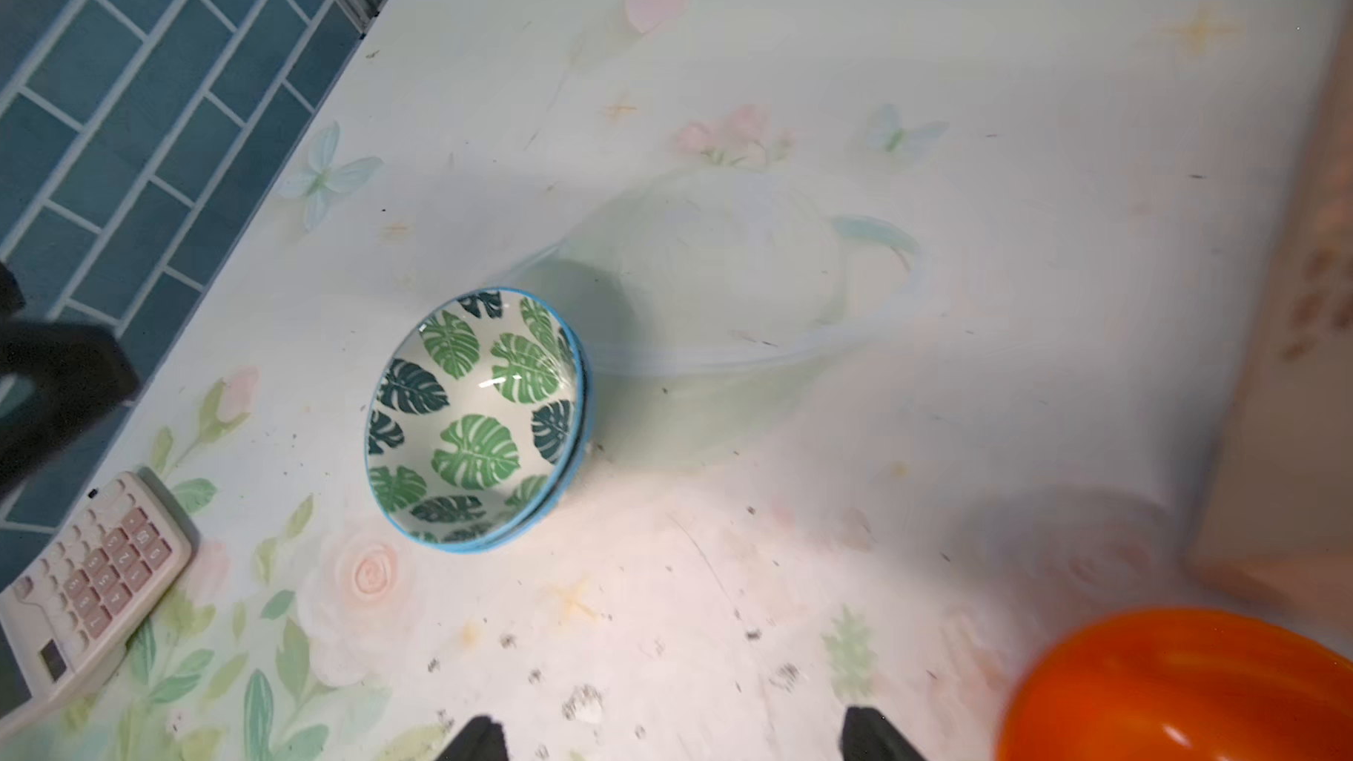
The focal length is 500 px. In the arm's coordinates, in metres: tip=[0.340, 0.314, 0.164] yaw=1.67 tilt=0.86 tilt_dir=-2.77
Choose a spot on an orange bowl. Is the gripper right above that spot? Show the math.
Orange bowl: at (1188, 739)
Going straight down, the gripper lands at: (752, 676)
Error right in the picture ~ 0.156 m
Error up in the picture ~ -0.016 m
Picture right, in the arm's axes = (cos(yaw), sin(yaw)) = (cos(1.67), sin(1.67)) = (-0.099, 0.995)
Picture up, in the arm's axes = (-sin(yaw), cos(yaw)) = (-0.995, -0.099)
Move = error right * picture right + error up * picture up = 0.156 * (-0.099, 0.995) + (-0.016) * (-0.995, -0.099) = (0.000, 0.157) m
Target = tip + move = (0.340, 0.314) + (0.000, 0.157) = (0.340, 0.471) m
Length of the move = sqrt(0.000**2 + 0.157**2) = 0.157 m
Lined up (within 0.02 m)? 0.157 >= 0.02, so no
